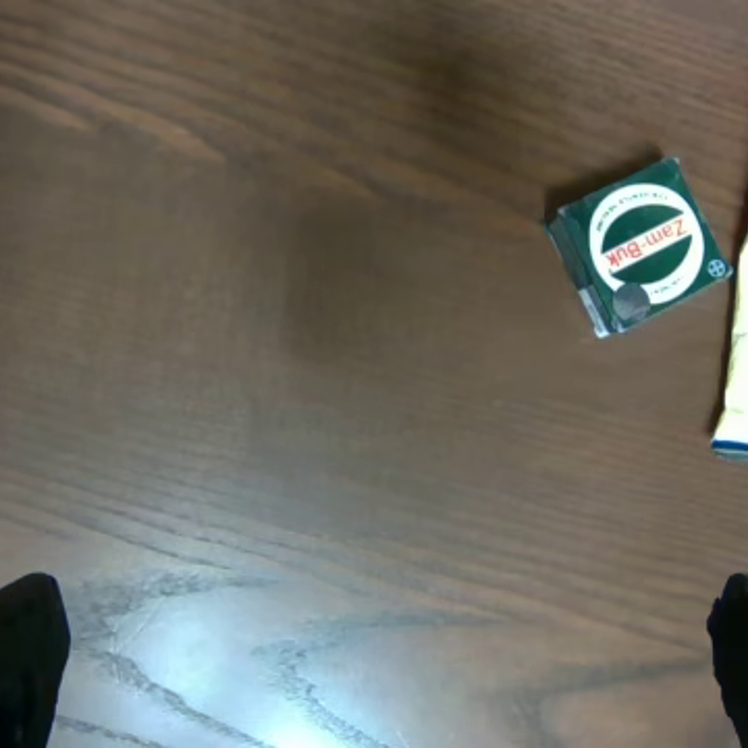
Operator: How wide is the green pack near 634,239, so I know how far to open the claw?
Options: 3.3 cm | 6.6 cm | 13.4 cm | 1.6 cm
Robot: 6.6 cm
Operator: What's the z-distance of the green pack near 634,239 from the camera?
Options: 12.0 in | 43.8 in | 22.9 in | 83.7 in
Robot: 12.0 in
